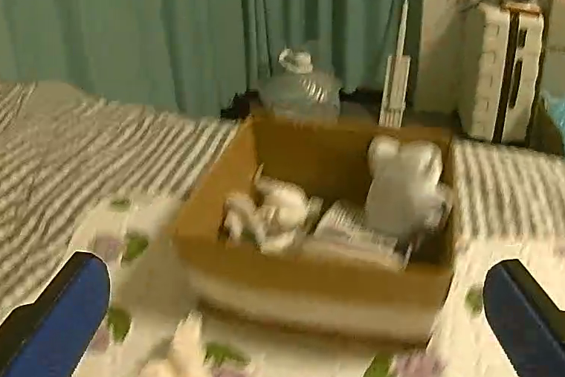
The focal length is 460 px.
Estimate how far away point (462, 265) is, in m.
0.433
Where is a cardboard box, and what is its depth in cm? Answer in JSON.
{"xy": [314, 290], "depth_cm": 32.9}
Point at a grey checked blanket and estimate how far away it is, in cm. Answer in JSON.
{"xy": [17, 163], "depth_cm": 53.9}
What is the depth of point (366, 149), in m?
0.471
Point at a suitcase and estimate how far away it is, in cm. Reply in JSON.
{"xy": [500, 67], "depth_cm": 170.1}
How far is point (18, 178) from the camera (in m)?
0.524
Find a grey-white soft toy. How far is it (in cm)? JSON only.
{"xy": [404, 186], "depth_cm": 36.8}
